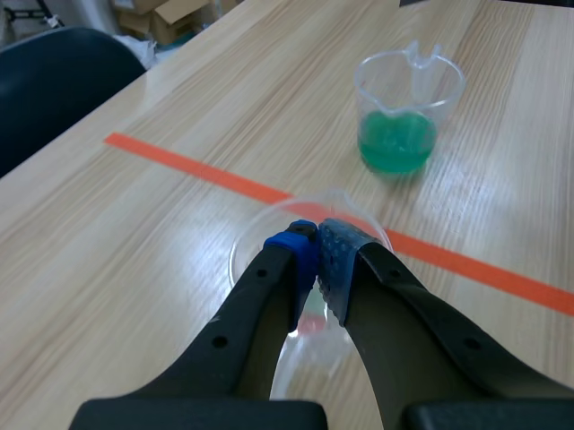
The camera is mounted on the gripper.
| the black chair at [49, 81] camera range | 0.465m |
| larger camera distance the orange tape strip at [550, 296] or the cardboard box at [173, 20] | the cardboard box |
